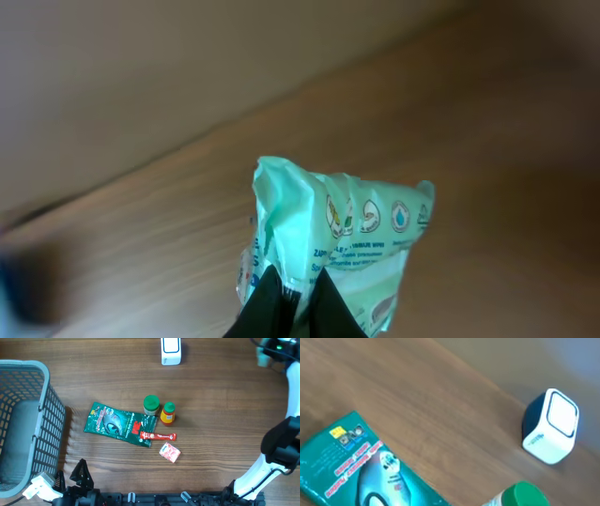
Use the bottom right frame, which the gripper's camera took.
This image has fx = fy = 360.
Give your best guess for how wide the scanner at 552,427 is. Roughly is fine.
roughly 11 centimeters
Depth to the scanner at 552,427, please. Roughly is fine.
About 67 centimeters.
